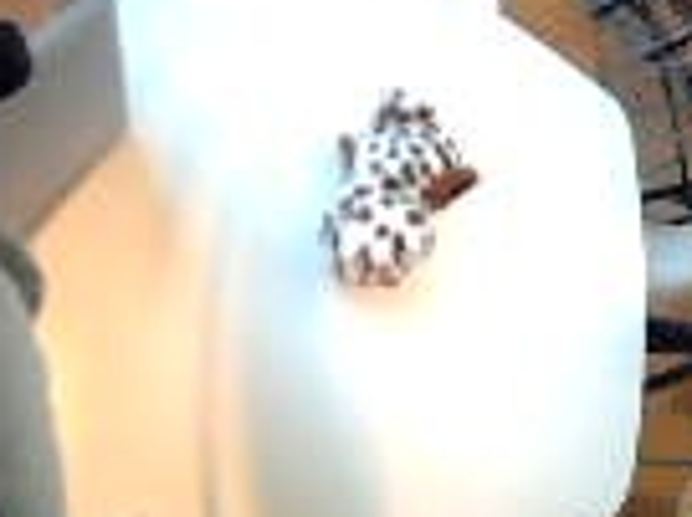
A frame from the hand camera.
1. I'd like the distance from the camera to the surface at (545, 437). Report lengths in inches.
~16.7 inches
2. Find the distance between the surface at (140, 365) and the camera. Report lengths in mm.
~261 millimeters
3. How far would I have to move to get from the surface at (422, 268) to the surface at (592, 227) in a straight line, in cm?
~30.7 centimeters
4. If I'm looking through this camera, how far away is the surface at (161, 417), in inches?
~10.4 inches
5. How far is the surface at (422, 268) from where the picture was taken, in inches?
~14.3 inches
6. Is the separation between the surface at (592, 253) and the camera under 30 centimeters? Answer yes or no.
No
